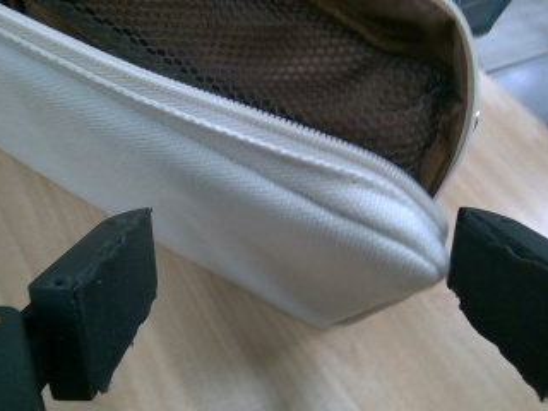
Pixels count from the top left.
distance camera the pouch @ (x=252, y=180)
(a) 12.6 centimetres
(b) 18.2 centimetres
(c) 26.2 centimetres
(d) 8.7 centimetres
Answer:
(d)
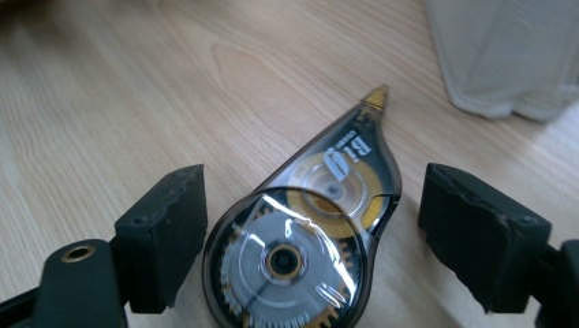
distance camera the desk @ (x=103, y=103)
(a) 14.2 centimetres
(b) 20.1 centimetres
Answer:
(a)
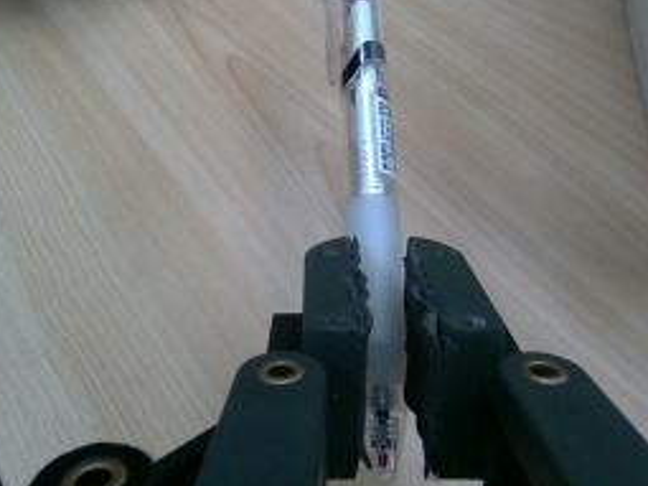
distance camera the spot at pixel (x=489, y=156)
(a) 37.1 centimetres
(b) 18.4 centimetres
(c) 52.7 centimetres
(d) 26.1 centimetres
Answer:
(b)
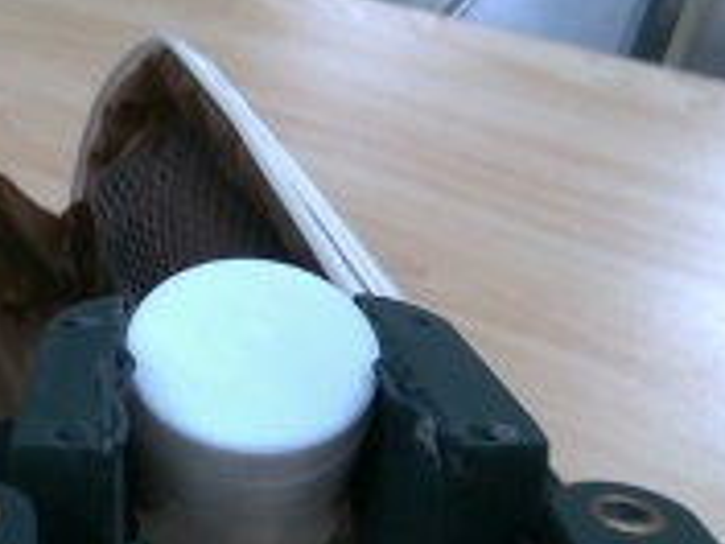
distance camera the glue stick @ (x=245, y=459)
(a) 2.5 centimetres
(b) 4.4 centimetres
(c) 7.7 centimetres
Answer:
(c)
